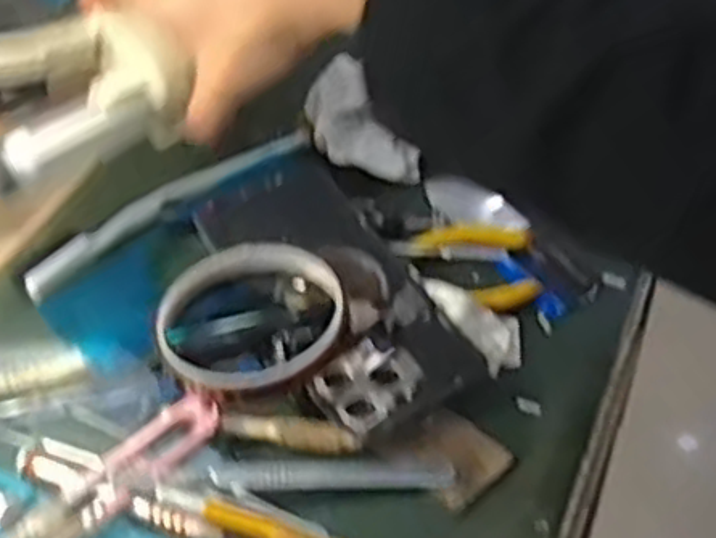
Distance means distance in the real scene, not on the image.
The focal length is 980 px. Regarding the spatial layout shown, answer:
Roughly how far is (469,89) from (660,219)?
8.2 centimetres

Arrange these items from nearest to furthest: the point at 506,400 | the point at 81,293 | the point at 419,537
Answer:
1. the point at 419,537
2. the point at 506,400
3. the point at 81,293

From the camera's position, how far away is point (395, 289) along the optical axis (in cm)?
45.4

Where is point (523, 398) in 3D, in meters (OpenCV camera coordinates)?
(0.072, 0.056, 0.427)

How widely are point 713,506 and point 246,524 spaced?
3.021 feet

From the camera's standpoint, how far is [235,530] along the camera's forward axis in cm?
37.4

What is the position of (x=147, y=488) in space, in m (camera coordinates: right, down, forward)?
(-0.084, 0.087, 0.384)

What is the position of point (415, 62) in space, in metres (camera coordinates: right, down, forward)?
(0.022, -0.078, 0.372)

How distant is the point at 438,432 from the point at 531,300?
0.278 feet

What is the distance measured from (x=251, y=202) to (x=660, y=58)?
23.2 cm

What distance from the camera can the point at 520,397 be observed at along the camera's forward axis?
42.7 cm

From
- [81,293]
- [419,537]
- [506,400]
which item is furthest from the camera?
[81,293]

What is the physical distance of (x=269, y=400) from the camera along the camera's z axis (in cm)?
41.4

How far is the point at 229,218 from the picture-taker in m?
0.483

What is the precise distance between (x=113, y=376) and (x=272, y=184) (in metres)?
0.131

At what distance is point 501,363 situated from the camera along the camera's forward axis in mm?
439

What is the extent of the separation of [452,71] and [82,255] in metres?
0.223

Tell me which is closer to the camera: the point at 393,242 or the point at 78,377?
the point at 78,377

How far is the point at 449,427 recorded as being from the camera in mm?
414

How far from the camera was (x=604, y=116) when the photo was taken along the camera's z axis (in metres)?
0.332

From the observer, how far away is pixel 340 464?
403mm

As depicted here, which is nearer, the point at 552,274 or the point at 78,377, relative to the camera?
the point at 78,377

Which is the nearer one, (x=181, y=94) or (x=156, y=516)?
(x=156, y=516)
